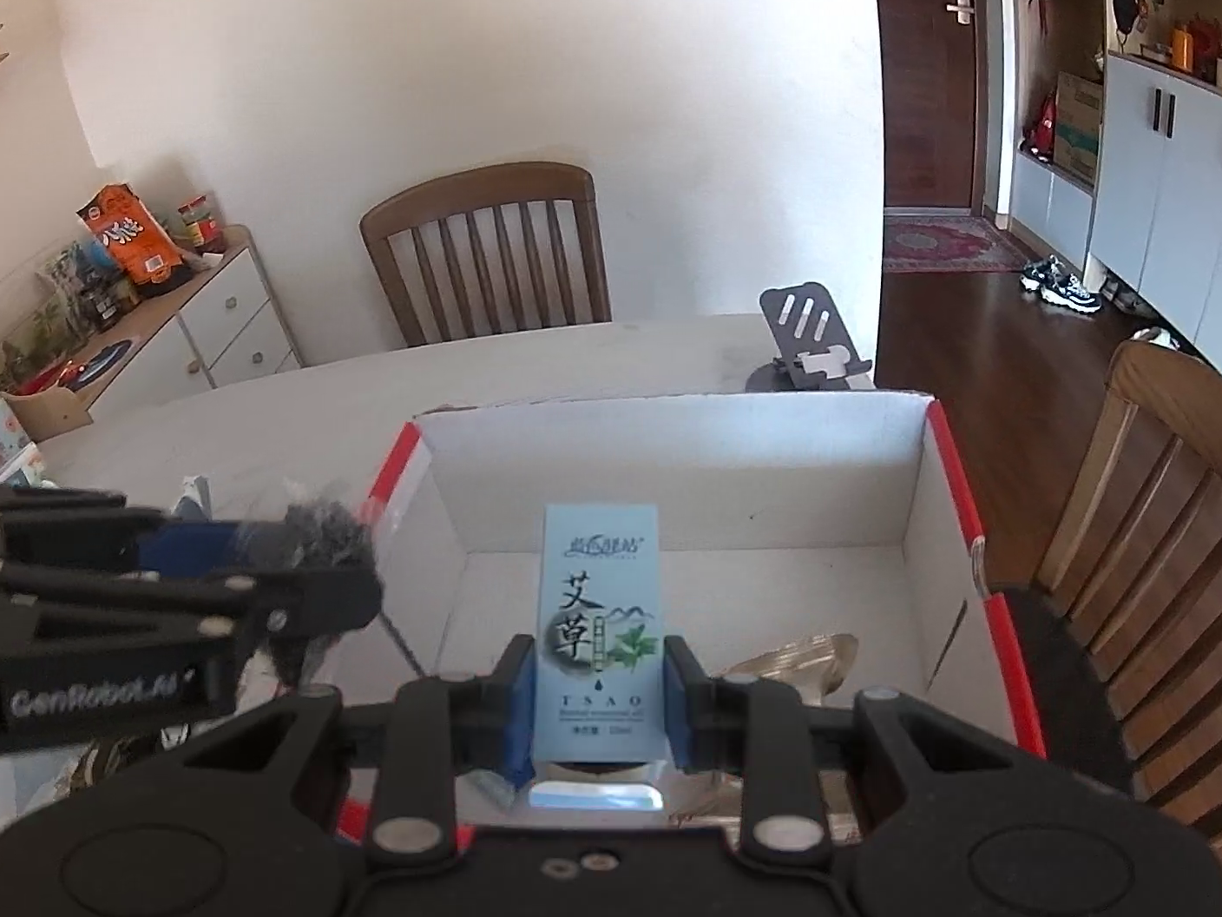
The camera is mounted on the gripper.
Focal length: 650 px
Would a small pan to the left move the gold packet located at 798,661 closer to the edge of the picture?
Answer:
yes
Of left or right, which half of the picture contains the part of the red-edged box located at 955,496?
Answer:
right
